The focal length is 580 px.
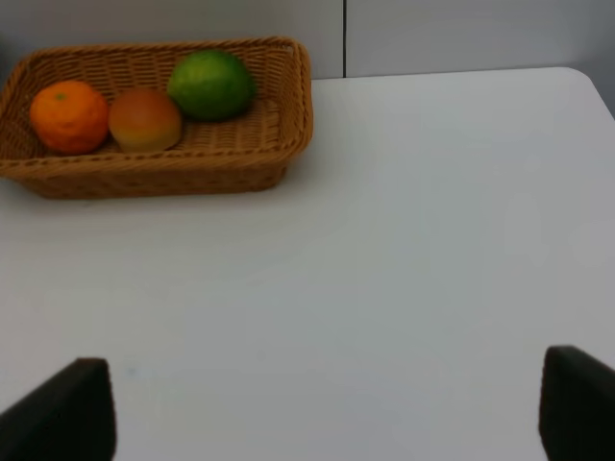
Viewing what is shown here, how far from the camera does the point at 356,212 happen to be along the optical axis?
1.698 feet

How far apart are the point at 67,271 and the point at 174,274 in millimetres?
92

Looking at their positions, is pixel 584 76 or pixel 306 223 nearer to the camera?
pixel 306 223

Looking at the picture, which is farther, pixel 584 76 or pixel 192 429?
pixel 584 76

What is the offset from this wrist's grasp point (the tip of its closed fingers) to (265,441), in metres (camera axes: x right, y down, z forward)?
(-0.031, 0.105, 0.262)

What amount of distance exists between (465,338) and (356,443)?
0.369ft

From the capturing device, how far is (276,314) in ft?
1.471

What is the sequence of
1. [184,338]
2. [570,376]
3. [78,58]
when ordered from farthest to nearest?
[78,58] → [184,338] → [570,376]

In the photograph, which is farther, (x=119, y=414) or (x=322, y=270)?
(x=322, y=270)

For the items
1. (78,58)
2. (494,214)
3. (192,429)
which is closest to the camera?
(192,429)

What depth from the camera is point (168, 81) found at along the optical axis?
619 mm

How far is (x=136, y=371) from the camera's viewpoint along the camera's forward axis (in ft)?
1.389

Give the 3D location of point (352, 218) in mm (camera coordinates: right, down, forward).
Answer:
(41, -15, 513)

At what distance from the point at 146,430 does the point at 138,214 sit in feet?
0.694

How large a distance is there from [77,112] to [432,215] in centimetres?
33.7

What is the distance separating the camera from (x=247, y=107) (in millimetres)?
612

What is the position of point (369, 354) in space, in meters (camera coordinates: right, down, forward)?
(0.046, 0.087, 0.420)

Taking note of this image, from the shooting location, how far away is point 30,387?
16.55 inches

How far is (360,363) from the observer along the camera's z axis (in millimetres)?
415

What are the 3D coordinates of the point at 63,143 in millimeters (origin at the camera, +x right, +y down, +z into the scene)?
(-226, -85, 545)

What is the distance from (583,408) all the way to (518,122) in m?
0.534

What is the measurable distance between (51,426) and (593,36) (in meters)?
0.671

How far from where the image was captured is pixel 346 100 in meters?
0.635

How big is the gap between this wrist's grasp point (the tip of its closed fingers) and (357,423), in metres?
0.284

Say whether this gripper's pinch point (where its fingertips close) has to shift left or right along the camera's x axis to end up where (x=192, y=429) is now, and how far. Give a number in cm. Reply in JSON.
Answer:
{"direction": "left", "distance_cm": 8.1}

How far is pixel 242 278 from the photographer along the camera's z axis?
1.560 ft

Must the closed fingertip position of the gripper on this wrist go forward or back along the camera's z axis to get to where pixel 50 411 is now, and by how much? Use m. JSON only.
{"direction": "back", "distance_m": 0.025}
